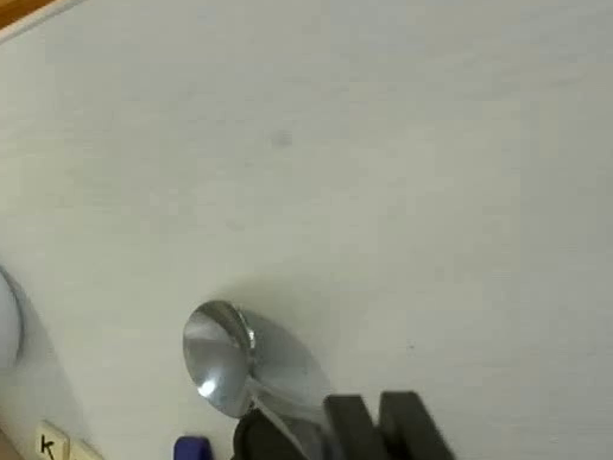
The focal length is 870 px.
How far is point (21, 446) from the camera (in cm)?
44.8
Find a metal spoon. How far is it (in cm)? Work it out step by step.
Position in the image: (219, 331)
Opposite edges: (191, 315), (300, 453)
Span in pixels = √((300 - 191)² + (453 - 315)²) = 176 px
Physical span ≈ 6.5 cm
Distance from the camera = focal length × physical span / span in pixels = 870 × 6.5 / 176 = 32.1 cm
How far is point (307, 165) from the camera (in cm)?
27.9
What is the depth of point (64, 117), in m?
0.340
